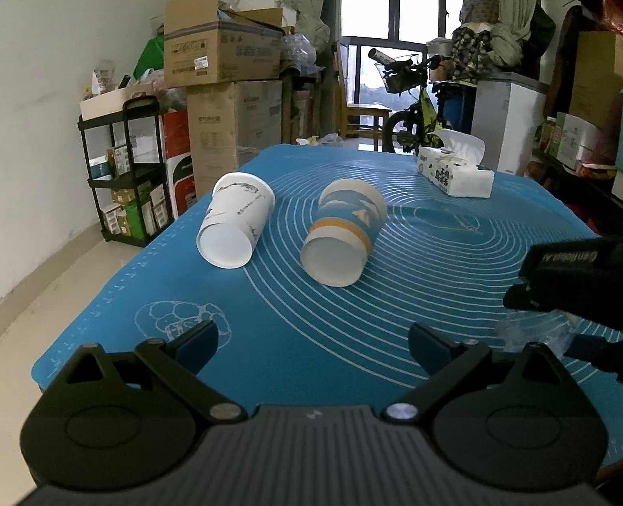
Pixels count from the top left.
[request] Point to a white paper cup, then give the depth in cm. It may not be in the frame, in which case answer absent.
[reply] [234, 227], 23.8 cm
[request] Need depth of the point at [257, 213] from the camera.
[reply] 26.6 cm
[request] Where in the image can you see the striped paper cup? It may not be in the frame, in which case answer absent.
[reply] [342, 239]
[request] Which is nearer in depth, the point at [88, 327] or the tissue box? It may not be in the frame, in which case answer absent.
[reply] the point at [88, 327]
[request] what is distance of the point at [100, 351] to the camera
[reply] 7.3 cm
